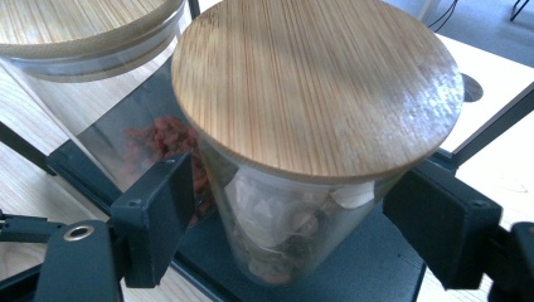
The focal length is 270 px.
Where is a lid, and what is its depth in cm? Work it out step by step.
Pixel: (318, 84)
Edge pixels: (175, 91), (462, 91)
Span in the image = 462 - 175 = 287 px
Physical span ~ 6.3 cm
Distance = focal length * physical span / span in the image = 270 * 6.3 / 287 = 5.9 cm
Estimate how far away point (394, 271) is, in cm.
18.7
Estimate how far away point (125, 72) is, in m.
0.086
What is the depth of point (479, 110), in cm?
28.4
